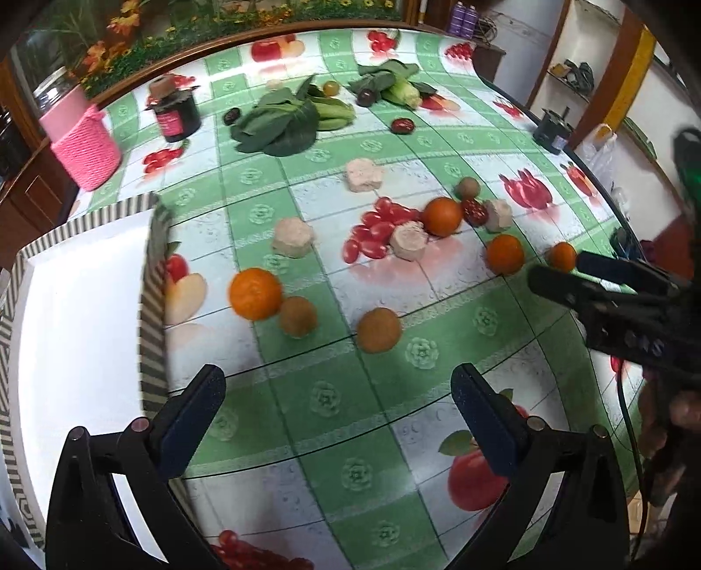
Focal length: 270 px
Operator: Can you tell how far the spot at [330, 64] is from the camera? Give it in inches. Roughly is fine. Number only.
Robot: 14
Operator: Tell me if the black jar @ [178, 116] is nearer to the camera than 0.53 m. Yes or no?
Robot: yes
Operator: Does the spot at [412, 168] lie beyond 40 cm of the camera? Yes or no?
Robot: no
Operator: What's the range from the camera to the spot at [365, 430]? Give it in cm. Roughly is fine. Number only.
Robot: 14
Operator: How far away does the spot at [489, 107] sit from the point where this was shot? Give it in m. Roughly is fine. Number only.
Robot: 0.34
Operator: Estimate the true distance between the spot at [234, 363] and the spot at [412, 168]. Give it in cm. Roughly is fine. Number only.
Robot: 23
